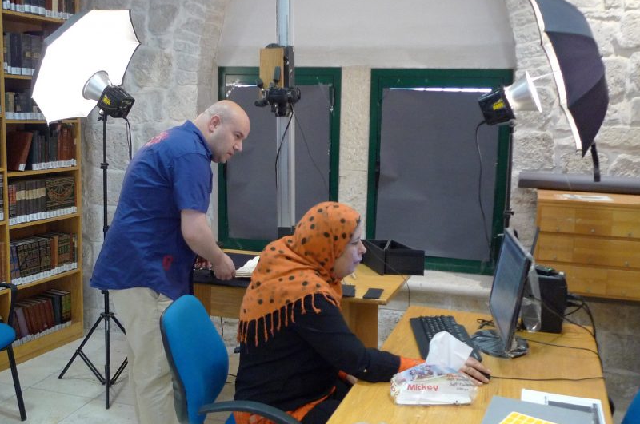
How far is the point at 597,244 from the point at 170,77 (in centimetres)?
277

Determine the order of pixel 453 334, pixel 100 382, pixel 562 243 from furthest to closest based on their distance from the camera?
pixel 100 382 > pixel 562 243 > pixel 453 334

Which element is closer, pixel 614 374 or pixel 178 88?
pixel 614 374

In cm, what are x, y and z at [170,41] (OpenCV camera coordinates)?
(-98, -112, 414)

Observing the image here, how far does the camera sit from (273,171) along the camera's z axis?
4355mm

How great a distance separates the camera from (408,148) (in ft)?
13.2

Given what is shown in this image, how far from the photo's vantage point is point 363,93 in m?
4.06

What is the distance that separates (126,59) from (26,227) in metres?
1.59

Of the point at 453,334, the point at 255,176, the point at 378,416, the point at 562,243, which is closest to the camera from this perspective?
the point at 378,416

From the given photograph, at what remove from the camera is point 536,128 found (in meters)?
3.47

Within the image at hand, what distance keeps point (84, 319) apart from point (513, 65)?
3.40 m

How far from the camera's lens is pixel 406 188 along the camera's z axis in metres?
4.06

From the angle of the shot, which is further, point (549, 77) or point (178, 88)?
point (178, 88)

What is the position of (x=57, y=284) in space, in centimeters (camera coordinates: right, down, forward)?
(-184, 51, 445)

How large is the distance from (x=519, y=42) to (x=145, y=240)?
226 cm

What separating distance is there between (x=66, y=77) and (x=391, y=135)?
1946 millimetres

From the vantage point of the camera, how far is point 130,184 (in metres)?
2.67

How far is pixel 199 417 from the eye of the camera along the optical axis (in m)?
2.05

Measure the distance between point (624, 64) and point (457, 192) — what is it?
118 centimetres

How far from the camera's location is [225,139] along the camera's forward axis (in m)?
2.76

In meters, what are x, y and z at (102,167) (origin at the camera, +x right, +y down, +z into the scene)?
(-1.21, -0.25, 3.50)

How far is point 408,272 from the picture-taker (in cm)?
326

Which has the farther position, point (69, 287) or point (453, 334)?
point (69, 287)
